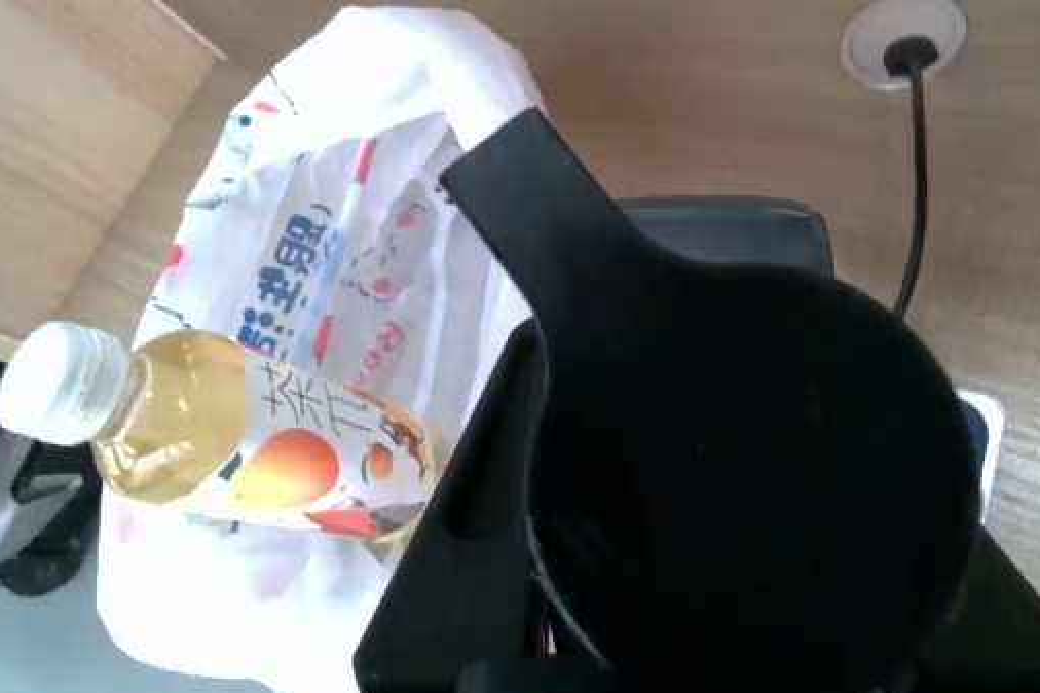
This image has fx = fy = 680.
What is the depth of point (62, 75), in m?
0.527
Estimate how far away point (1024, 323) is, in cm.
27.4
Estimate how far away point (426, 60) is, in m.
0.330
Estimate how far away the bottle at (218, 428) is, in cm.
26.4
